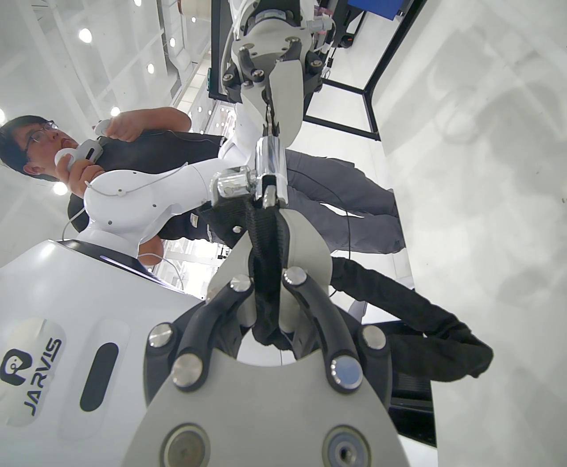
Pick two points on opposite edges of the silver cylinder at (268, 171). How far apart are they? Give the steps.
Real size ≈ 1.7 cm
Edge pixels: (256, 171), (286, 171)
Apparent size = 286 - 256 = 30 px
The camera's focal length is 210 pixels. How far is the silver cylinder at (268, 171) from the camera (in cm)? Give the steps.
Distance from the camera = focal length × real size / apparent size = 210 × 1.7 / 30 = 11.9 cm
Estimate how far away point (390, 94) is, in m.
0.480
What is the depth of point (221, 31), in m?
0.616
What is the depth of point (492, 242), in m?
0.233
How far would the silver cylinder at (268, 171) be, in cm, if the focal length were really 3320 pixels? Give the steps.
Distance from the camera = focal length × real size / apparent size = 3320 × 1.7 / 30 = 188.1 cm
